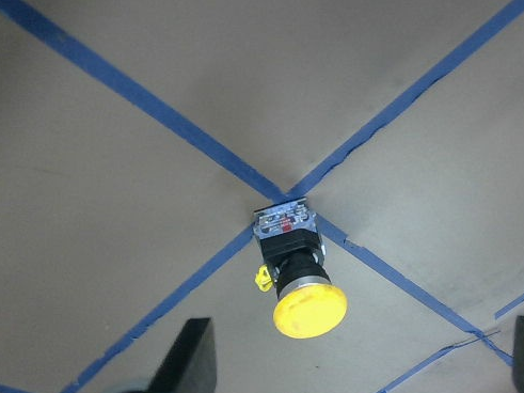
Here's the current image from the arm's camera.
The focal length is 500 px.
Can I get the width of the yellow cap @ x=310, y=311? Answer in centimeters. 3.5 centimetres
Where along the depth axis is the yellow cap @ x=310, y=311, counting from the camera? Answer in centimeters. 23.4 centimetres
